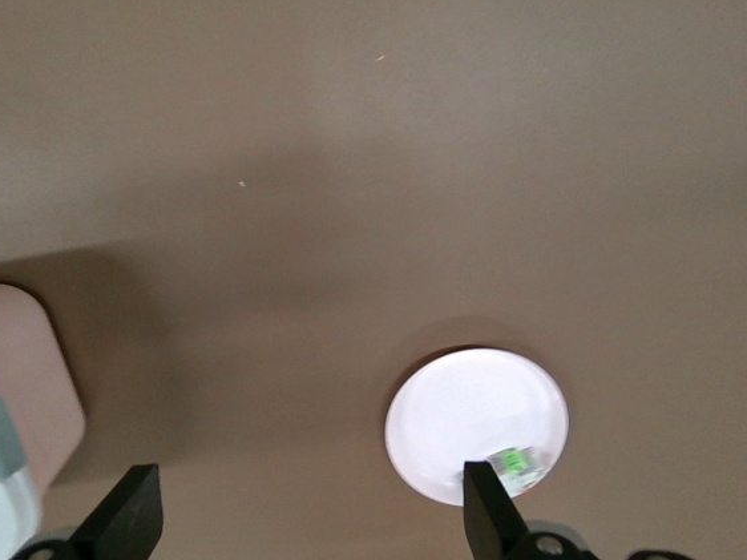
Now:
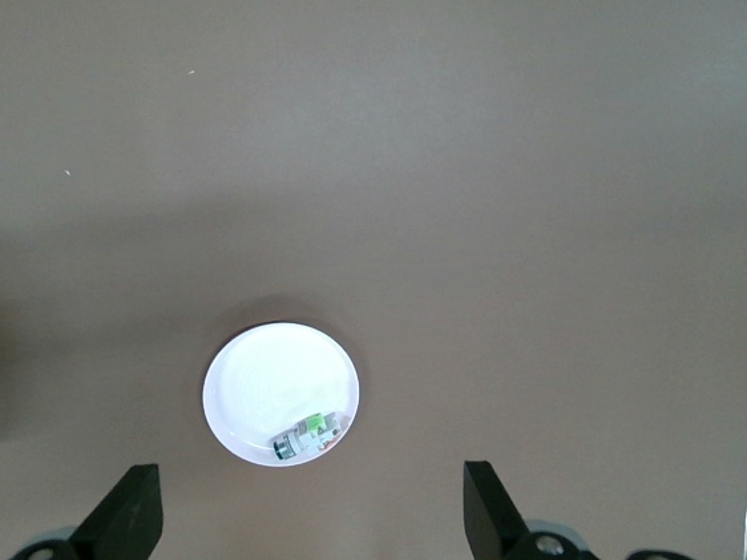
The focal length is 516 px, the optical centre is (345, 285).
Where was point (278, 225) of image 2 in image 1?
[473, 235]
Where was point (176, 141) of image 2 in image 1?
[357, 144]
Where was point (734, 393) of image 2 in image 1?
out of view
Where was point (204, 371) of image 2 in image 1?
[387, 402]
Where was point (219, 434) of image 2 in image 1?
[402, 469]
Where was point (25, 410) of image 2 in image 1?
[200, 440]
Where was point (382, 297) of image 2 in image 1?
[594, 314]
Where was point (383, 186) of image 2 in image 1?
[602, 183]
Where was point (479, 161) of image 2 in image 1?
[730, 143]
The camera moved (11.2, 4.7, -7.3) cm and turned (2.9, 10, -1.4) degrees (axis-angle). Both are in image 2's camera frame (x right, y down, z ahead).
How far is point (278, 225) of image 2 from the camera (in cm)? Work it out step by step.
Same point in image 1: (473, 235)
Lens distortion: small
Corrected for the turn = (473, 235) rotated by (-2.9, -10, 1.4) degrees = (381, 264)
Disparity in x = 381 - 278 = 103 px
Pixels from centre = 381 - 345 = 36 px
Depth = (focal length * move right - pixels from centre * move ahead) / disparity = (516 * 11.2 - 36 * (-7.3)) / 103 = (5779.2 - (-262.8)) / 103 = 6042 / 103 = 58.7 cm
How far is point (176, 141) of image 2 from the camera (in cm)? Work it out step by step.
Same point in image 1: (357, 144)
Lens distortion: small
Corrected for the turn = (357, 144) rotated by (-2.9, -10, 1.4) degrees = (270, 170)
Disparity in x = 270 - 176 = 94 px
Pixels from centre = 270 - 345 = -75 px
Depth = (focal length * move right - pixels from centre * move ahead) / disparity = (516 * 11.2 - (-75) * (-7.3)) / 94 = (5779.2 - 547.5) / 94 = 5231.7 / 94 = 55.7 cm
